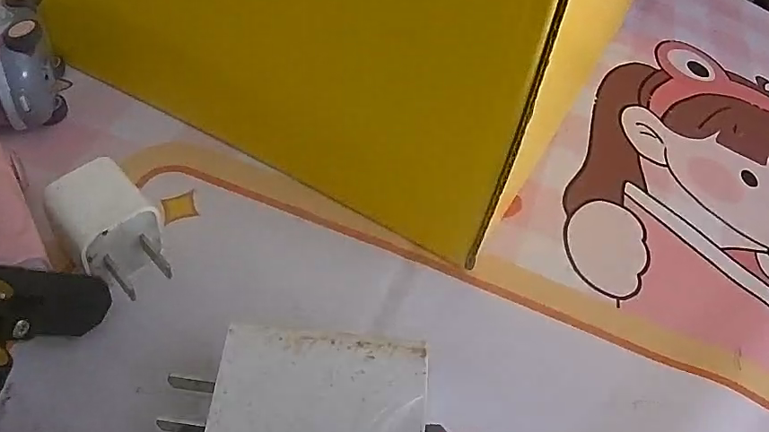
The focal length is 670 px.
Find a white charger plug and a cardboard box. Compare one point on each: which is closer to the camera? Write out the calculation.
White charger plug: pixel (107, 224), depth ≈ 18.7 cm
Cardboard box: pixel (391, 34), depth ≈ 16.3 cm
Depths: 16.3 < 18.7
Closer to the camera: cardboard box
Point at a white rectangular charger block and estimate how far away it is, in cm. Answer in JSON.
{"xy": [317, 419], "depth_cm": 13.9}
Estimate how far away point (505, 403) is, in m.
0.19
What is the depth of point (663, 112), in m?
0.28
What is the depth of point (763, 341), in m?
0.20
